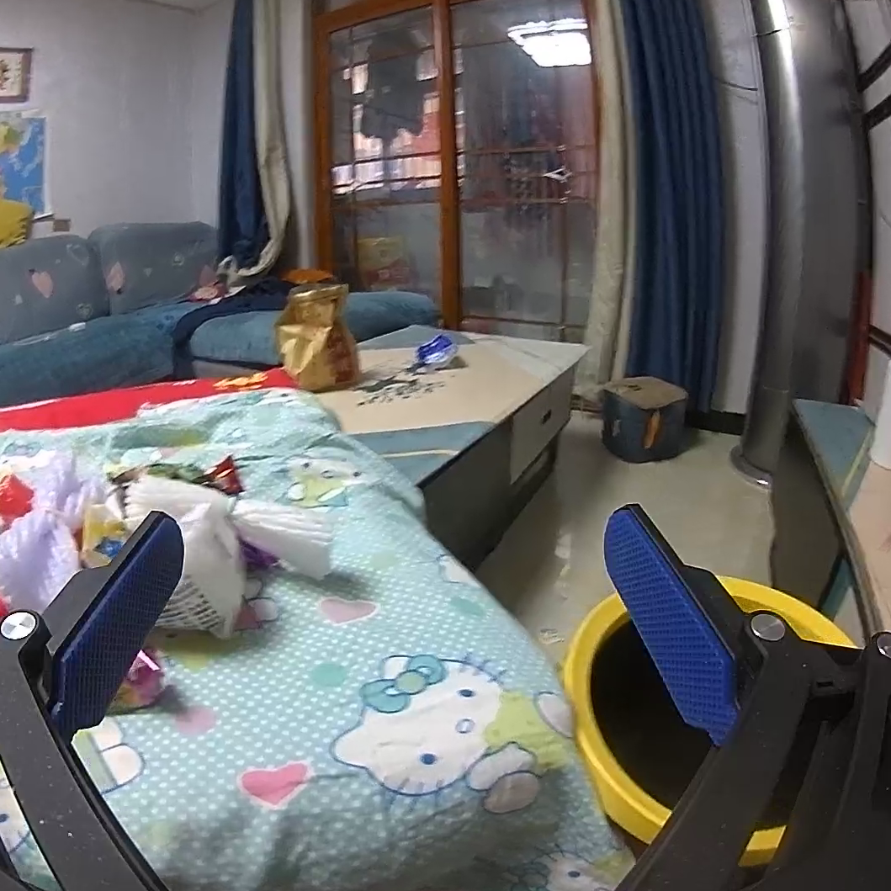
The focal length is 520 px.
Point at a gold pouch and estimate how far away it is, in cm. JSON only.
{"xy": [319, 352], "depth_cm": 121.0}
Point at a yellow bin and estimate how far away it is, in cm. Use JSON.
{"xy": [604, 622], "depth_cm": 33.0}
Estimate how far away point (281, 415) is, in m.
0.627
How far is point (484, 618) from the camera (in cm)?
29.9
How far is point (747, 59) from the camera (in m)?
1.424
